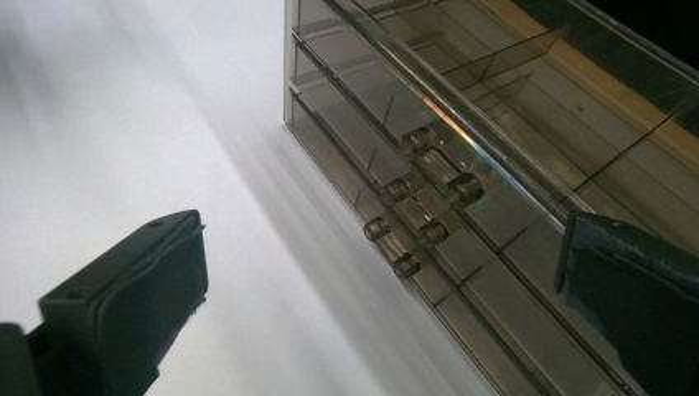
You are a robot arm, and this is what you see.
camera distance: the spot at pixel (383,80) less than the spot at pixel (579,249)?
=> No.
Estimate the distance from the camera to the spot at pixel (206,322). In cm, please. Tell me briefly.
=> 17.0 centimetres from the camera.
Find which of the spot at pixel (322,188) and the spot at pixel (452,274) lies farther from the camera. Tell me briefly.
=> The spot at pixel (322,188) is deeper.
